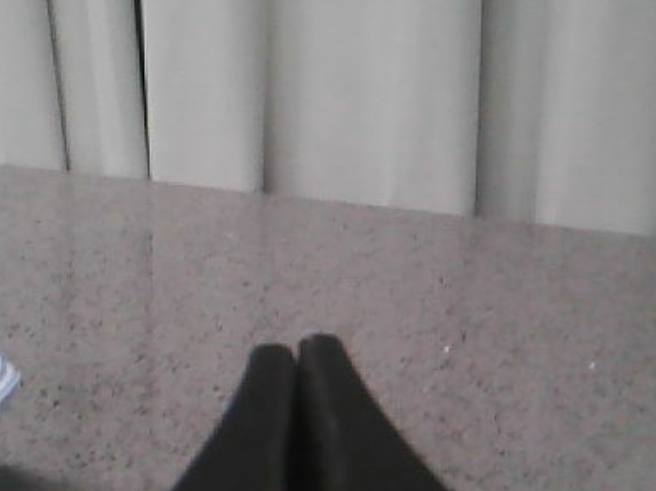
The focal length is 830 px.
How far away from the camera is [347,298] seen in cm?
50.0

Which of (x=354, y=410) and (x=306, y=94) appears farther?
(x=306, y=94)

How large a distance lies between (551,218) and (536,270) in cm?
9.6

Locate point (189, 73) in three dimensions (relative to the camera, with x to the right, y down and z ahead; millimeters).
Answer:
(-108, -134, 637)

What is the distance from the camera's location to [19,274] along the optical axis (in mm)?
509

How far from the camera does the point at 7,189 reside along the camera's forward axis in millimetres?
643

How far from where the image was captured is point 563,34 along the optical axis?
0.578 m

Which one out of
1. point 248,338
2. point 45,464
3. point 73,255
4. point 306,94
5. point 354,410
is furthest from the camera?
point 306,94

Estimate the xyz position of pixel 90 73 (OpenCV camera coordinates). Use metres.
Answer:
(-0.193, -0.139, 0.661)

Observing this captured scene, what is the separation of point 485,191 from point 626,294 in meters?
0.152

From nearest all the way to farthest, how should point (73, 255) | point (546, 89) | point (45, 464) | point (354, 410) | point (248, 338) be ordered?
point (354, 410), point (45, 464), point (248, 338), point (73, 255), point (546, 89)

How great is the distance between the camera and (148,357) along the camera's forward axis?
42.7 cm

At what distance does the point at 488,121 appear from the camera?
62.2cm

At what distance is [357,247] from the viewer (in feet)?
1.868

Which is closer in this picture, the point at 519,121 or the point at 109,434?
the point at 109,434

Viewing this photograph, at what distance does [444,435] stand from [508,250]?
0.732 ft

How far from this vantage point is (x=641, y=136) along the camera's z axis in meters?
0.597

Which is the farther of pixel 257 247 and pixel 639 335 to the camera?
pixel 257 247

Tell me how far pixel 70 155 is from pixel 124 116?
0.070m

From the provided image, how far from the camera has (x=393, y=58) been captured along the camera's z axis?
60.4 centimetres

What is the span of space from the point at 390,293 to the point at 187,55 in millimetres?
260

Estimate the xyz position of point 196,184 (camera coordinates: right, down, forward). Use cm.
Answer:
(-10.7, -5.0, 67.2)

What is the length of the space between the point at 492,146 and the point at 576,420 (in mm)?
279
